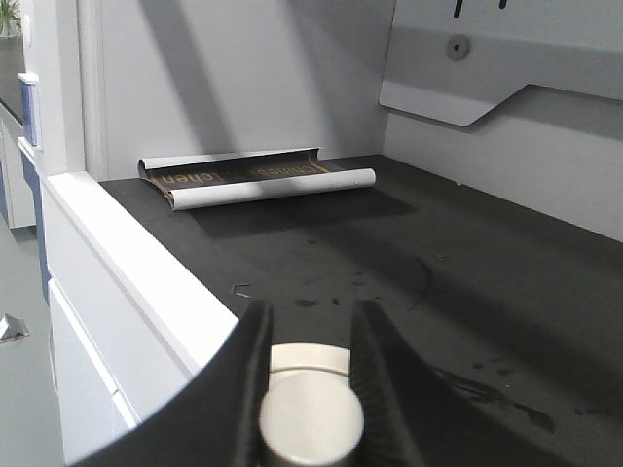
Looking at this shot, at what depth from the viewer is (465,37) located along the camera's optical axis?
101.1cm

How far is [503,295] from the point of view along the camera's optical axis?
0.638 metres

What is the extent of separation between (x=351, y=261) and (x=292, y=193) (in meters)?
0.238

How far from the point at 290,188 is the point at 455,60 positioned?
1.581ft

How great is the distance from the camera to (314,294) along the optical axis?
0.582 m

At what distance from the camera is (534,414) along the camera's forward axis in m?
0.435

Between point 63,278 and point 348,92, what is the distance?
2.374 ft

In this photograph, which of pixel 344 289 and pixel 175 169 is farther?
pixel 175 169

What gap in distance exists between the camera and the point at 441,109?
1090mm

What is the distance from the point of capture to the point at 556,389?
18.58 inches

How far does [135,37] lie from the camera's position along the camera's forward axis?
2.634 feet

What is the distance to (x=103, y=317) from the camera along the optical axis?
2.256 feet

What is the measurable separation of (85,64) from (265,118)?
0.365 metres

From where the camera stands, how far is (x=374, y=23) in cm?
111.7

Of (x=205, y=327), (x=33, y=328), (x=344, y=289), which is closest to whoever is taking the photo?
(x=205, y=327)

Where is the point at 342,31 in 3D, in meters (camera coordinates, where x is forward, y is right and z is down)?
(1.067, 0.068, -0.413)

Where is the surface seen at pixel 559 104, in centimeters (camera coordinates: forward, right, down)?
(91.0, 46.4, -21.3)

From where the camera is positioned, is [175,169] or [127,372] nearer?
[127,372]

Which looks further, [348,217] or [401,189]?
[401,189]

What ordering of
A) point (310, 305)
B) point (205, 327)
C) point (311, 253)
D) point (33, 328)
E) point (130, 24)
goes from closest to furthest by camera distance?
point (205, 327)
point (310, 305)
point (311, 253)
point (130, 24)
point (33, 328)

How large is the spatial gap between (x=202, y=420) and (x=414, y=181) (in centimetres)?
104.7

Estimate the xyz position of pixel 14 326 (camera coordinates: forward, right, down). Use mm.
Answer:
(1784, -1094, 400)

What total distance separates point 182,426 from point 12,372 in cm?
185.2
